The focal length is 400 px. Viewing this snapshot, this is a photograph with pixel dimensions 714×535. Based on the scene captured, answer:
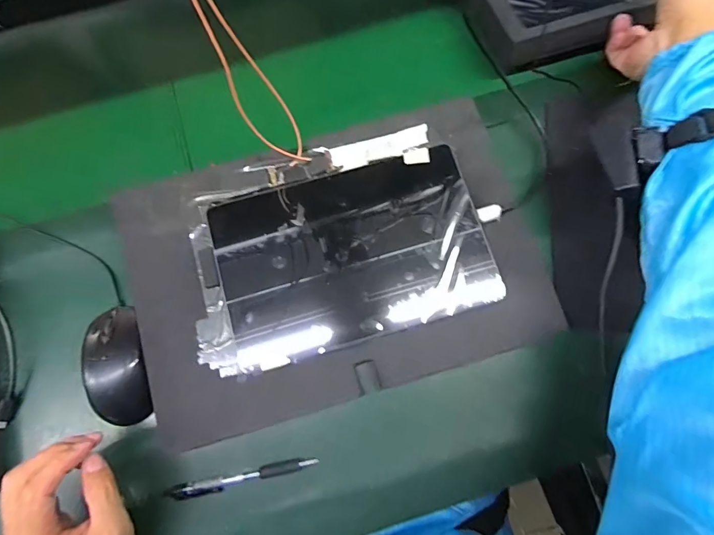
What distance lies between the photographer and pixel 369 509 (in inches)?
14.77

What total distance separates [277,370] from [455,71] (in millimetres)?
391

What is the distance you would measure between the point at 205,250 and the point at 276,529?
26.5 cm

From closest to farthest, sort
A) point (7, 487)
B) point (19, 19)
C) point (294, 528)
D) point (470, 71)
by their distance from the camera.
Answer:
1. point (7, 487)
2. point (294, 528)
3. point (470, 71)
4. point (19, 19)

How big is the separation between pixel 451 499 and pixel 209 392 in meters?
0.24

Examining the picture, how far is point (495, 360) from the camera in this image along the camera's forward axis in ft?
1.26

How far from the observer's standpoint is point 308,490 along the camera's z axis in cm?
37.1

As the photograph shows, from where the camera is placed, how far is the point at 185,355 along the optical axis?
1.207ft

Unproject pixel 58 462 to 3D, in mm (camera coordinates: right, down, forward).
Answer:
(-221, 144, 288)

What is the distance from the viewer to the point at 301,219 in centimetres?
67.3

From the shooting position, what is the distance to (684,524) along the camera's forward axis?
214 millimetres

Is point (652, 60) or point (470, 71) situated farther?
point (470, 71)

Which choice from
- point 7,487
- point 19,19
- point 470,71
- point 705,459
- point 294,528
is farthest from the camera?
point 19,19

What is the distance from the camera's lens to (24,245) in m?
0.41

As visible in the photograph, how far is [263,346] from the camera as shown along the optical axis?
0.36m

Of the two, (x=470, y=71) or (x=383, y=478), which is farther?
(x=470, y=71)

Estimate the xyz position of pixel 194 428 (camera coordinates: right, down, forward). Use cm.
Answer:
(-15.1, 14.9, 36.6)

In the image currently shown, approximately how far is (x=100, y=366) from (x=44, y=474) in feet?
0.32

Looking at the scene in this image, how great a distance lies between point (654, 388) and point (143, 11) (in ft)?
2.52

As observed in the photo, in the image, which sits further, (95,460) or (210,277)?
(210,277)

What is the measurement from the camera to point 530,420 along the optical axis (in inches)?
14.70

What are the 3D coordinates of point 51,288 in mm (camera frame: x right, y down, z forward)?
(-322, 22, 410)

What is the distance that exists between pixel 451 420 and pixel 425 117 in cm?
30.8
